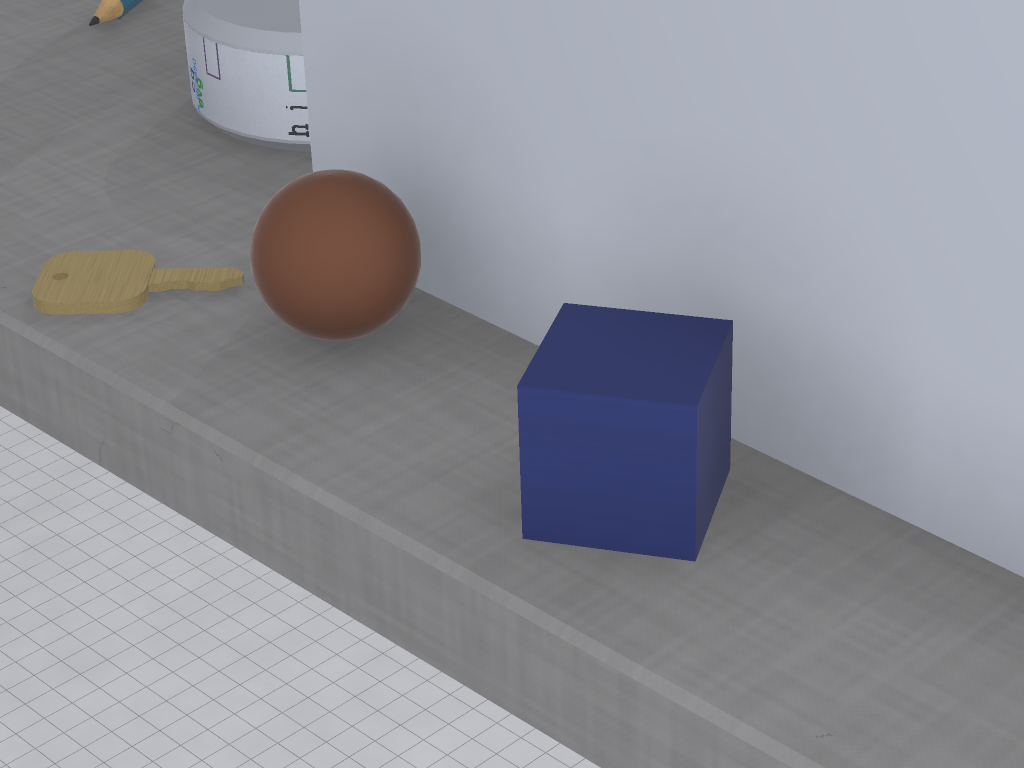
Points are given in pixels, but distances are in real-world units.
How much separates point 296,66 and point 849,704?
27.8cm

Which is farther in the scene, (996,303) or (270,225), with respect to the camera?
(270,225)

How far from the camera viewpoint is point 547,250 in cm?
50.5

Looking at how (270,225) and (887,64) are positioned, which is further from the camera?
(270,225)

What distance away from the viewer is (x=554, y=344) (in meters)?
0.45

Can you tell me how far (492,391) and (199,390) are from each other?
0.07 metres

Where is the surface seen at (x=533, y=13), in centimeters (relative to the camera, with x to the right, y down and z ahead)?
(0.5, -8.0, 47.9)

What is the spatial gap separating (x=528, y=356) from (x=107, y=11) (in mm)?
260

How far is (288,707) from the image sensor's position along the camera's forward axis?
190.3 centimetres

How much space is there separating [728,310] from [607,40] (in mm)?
62

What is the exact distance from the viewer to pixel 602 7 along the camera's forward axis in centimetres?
46.3

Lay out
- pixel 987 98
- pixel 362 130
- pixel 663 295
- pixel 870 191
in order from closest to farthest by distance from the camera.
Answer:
pixel 987 98
pixel 870 191
pixel 663 295
pixel 362 130

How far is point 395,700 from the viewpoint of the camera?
190.7 cm

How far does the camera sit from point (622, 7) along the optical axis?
458mm

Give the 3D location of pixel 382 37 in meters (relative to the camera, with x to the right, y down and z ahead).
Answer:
(-0.030, -0.081, 0.522)

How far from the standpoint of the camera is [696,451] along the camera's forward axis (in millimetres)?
429

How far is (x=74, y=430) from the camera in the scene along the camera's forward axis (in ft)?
1.76
